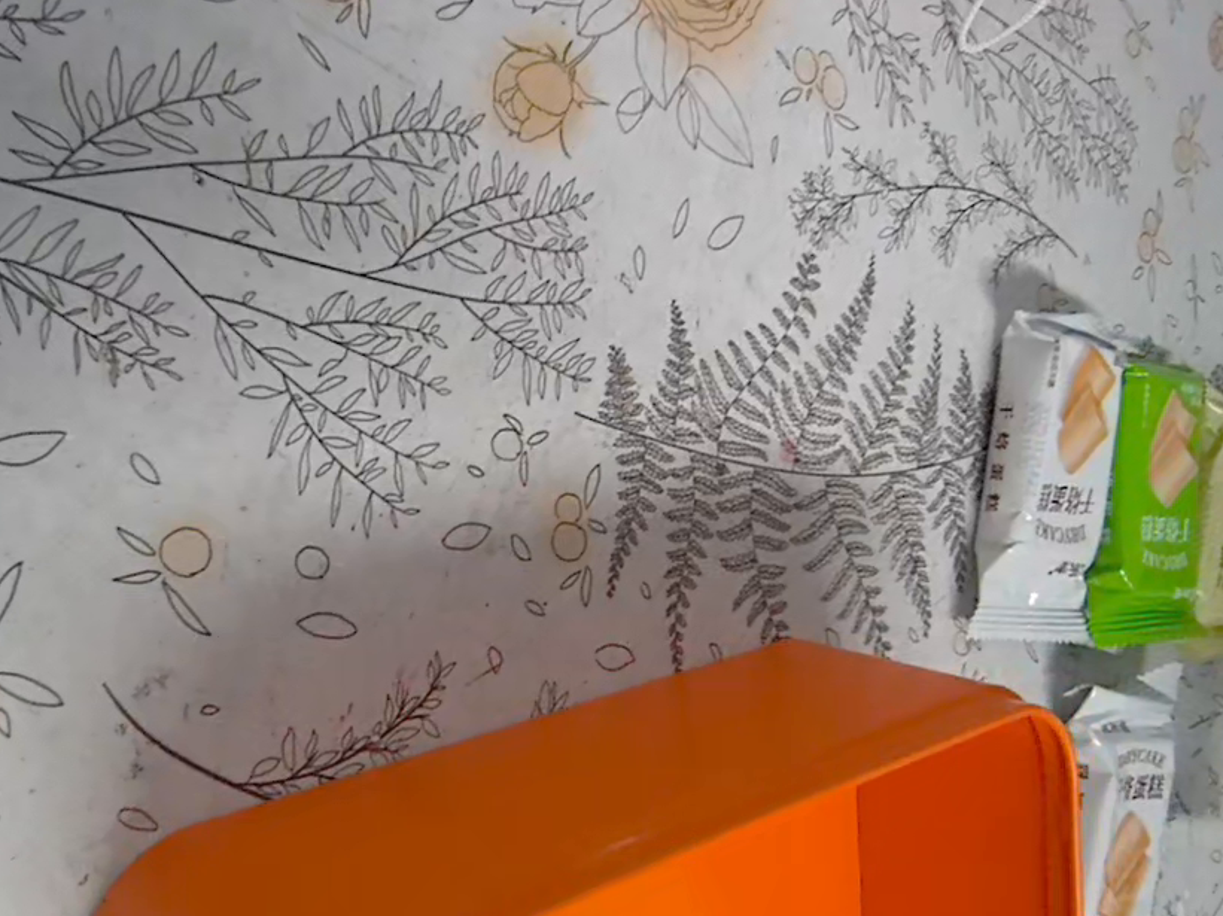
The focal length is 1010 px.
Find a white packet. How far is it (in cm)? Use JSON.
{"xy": [1058, 374], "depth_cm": 26.7}
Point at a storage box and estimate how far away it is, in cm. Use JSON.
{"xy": [800, 889], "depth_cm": 24.4}
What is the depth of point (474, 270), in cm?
19.3
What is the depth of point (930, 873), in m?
0.236
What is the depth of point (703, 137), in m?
0.222
